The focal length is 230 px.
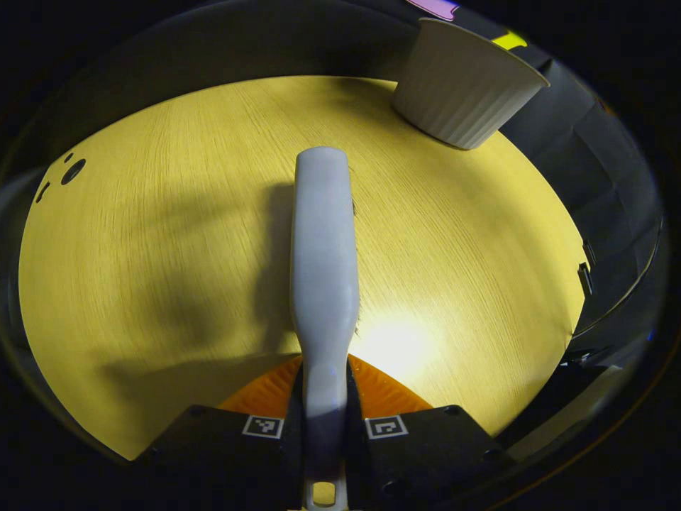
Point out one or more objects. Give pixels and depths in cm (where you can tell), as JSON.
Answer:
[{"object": "broom", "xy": [323, 248], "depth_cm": 11.5}, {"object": "yellow wood table", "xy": [155, 234], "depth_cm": 14.5}, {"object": "white ribbed bin", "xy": [464, 89]}]

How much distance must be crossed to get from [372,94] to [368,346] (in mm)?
443

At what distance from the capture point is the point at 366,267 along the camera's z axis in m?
0.183

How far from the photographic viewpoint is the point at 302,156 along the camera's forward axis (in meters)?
0.137

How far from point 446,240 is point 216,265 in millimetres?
215

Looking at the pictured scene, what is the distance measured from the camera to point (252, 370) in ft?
0.436

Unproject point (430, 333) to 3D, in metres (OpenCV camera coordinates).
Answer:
(0.080, 0.076, 0.175)

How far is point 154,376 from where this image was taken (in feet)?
0.347

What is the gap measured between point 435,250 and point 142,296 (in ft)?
0.865

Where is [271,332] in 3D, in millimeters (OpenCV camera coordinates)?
(-48, 62, 147)

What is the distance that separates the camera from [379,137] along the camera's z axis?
0.843 feet

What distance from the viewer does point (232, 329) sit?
14.0 cm

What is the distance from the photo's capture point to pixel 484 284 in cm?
21.1

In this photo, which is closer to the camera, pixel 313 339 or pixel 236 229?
pixel 313 339

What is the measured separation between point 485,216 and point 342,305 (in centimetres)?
25.5

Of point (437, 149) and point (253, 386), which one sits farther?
point (437, 149)

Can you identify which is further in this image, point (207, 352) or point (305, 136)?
point (305, 136)

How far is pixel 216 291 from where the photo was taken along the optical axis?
147 mm
